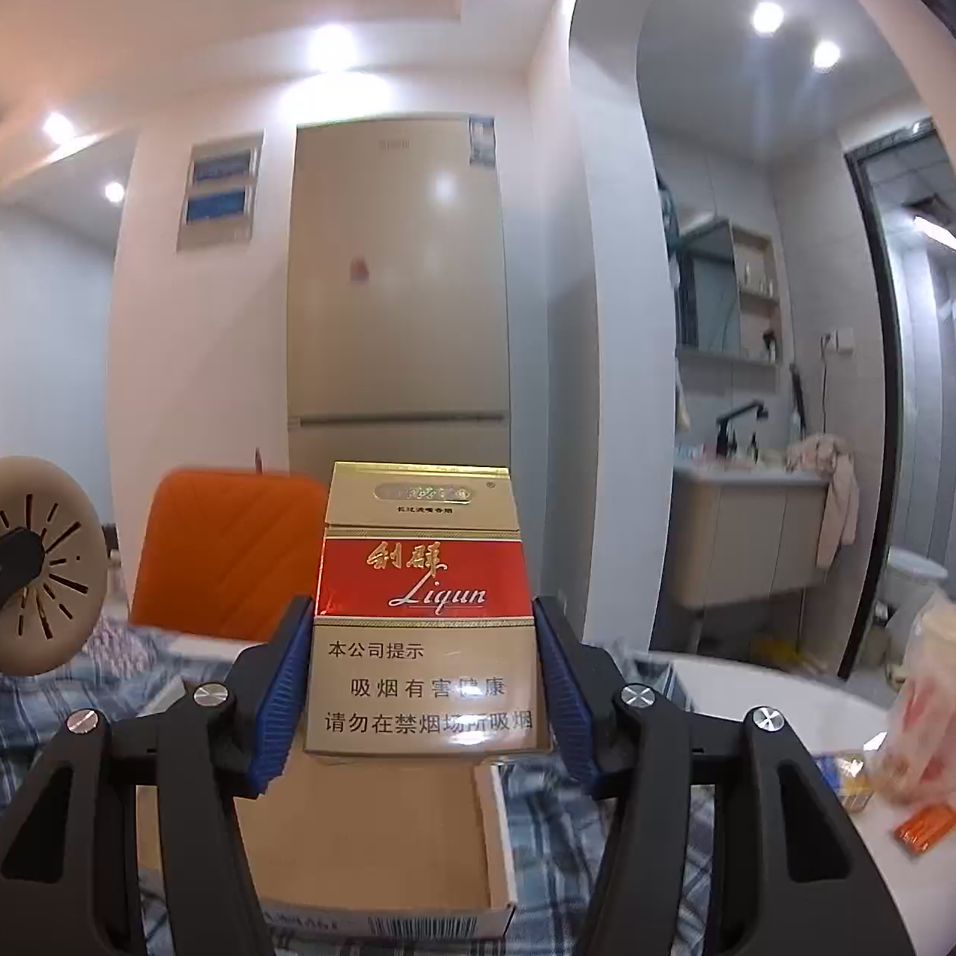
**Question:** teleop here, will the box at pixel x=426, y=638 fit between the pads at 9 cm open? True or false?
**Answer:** True.

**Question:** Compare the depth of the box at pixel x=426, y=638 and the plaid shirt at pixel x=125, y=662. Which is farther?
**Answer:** The plaid shirt.

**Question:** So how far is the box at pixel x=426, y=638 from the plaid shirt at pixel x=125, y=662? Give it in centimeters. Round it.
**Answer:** 43 cm.

